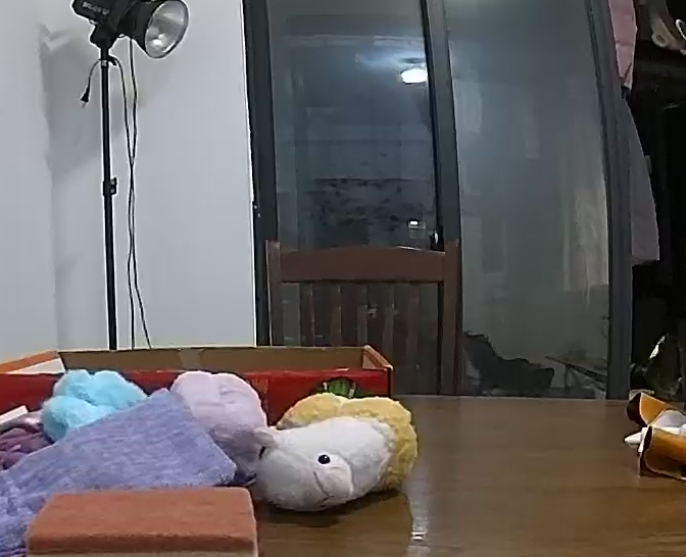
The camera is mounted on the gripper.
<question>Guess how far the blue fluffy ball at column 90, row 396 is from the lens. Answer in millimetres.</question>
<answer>Close to 461 millimetres.</answer>
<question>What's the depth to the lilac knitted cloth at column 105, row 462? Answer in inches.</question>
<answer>Roughly 14.9 inches.</answer>
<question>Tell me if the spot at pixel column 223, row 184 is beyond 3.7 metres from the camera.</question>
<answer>no</answer>
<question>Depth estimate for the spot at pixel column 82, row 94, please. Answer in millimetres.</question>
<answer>2174 millimetres, roughly.</answer>
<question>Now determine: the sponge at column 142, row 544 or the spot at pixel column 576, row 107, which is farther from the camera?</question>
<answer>It's the spot at pixel column 576, row 107.</answer>
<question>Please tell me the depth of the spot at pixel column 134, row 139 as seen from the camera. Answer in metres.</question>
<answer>It's about 2.201 metres away.</answer>
